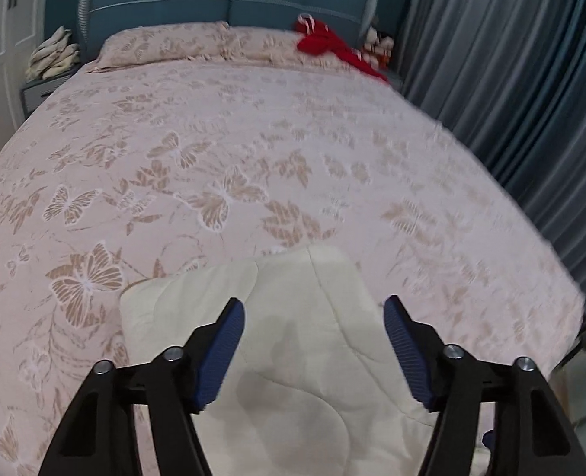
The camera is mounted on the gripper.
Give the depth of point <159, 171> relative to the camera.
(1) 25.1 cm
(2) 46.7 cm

(2) 46.7 cm

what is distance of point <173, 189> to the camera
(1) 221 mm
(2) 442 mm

(2) 442 mm

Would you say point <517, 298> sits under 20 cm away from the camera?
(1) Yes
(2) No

(2) No

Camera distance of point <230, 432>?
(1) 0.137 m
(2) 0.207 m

(1) 0.137 m

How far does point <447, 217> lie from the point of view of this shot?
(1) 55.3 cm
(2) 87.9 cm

(1) 55.3 cm

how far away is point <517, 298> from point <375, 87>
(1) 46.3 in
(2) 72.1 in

(1) 46.3 in

